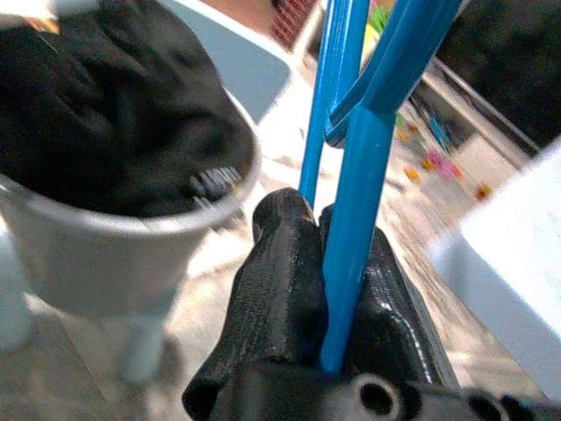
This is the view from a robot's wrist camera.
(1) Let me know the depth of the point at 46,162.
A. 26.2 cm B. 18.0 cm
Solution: A. 26.2 cm
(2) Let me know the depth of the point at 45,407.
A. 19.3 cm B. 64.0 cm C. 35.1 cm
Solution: B. 64.0 cm
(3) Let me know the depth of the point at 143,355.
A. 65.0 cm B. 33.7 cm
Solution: A. 65.0 cm
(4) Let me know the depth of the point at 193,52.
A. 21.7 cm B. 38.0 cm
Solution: B. 38.0 cm
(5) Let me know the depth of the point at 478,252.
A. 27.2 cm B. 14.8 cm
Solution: A. 27.2 cm
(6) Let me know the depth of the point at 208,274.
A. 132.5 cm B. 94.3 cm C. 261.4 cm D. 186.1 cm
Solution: B. 94.3 cm
